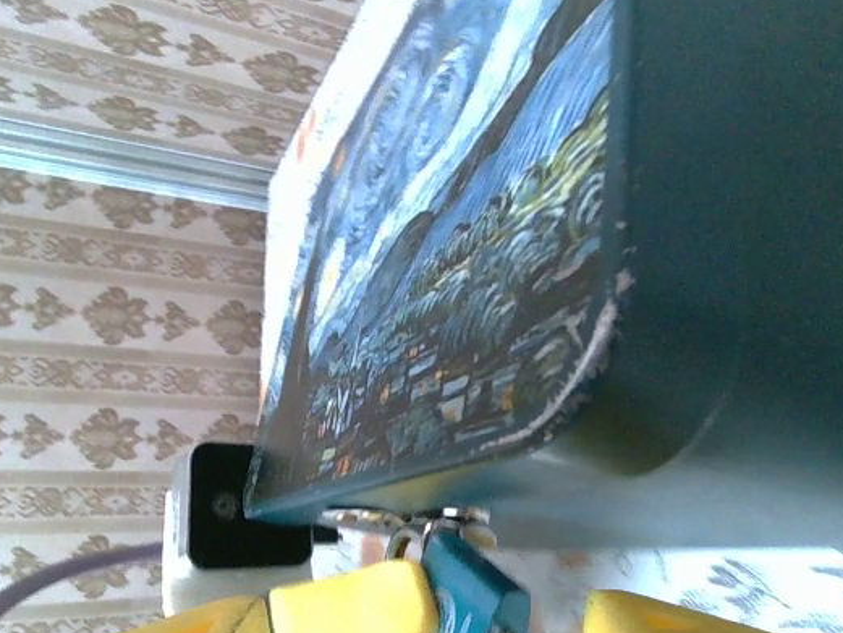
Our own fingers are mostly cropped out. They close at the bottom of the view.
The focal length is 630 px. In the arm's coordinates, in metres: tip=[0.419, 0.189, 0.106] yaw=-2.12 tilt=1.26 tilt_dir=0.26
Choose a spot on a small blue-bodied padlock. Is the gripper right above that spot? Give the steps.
Small blue-bodied padlock: pixel (484, 609)
Where the gripper would land: (829, 596)
Error right in the picture ≈ -0.013 m
Error up in the picture ≈ 0.000 m
Picture right, in the arm's axes = (cos(yaw), sin(yaw)) = (cos(-2.12), sin(-2.12)) = (-0.522, -0.853)
Picture up, in the arm's axes = (-sin(yaw), cos(yaw)) = (0.853, -0.522)
Move = error right × picture right + error up × picture up = -0.013 × (-0.522, -0.853) + 0.000 × (0.853, -0.522) = (0.007, 0.011) m
Goal = tip + move = (0.419, 0.189) + (0.007, 0.011) = (0.426, 0.200) m
Length of the move = √(0.007² + 0.011²) = 0.013 m
Lined up (within 0.02 m)? 0.013 < 0.02, so yes
